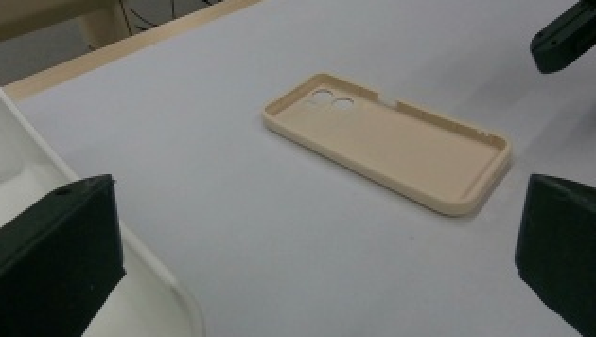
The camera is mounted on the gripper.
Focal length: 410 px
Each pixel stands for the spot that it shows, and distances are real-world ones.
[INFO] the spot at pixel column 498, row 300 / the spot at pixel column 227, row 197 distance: 16.3 cm
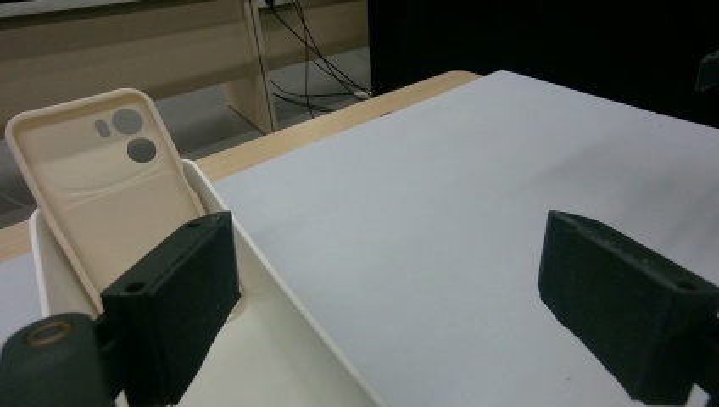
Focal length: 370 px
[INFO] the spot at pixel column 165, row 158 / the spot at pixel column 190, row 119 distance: 208.1 cm
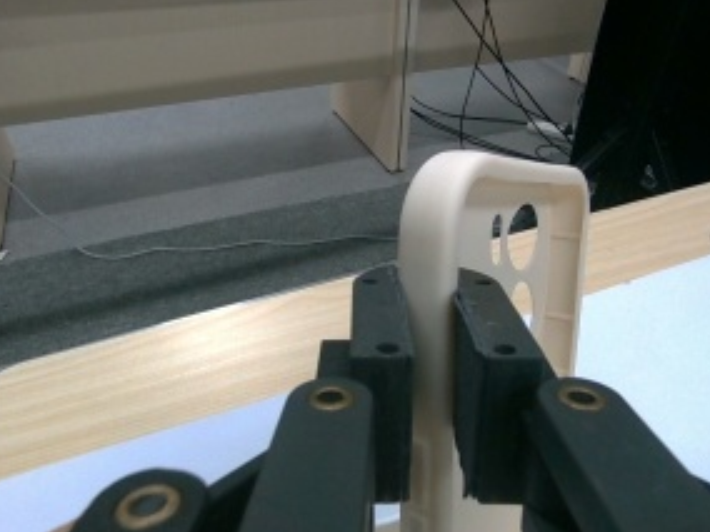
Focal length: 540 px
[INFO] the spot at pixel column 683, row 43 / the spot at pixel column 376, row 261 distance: 88.8 cm
